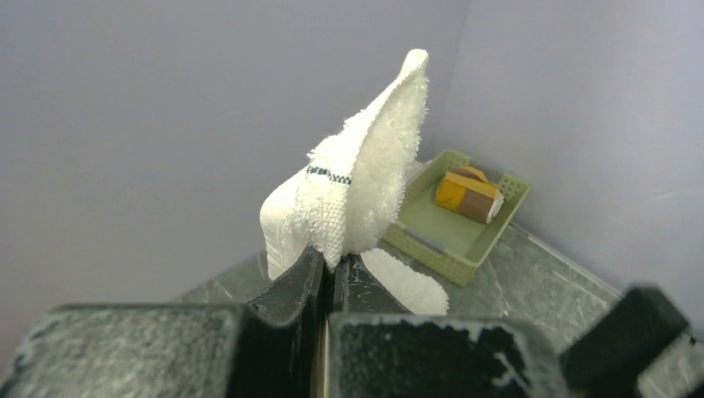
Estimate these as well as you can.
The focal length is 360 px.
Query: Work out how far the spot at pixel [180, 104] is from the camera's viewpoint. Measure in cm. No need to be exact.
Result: roughly 46 centimeters
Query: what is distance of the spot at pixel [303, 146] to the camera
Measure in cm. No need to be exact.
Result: roughly 64 centimeters
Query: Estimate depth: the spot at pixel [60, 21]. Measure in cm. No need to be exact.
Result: roughly 34 centimeters
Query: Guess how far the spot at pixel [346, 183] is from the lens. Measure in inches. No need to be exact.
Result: roughly 4 inches
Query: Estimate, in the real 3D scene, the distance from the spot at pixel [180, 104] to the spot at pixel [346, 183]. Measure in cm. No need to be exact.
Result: roughly 44 centimeters
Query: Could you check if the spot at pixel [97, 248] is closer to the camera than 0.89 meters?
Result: yes
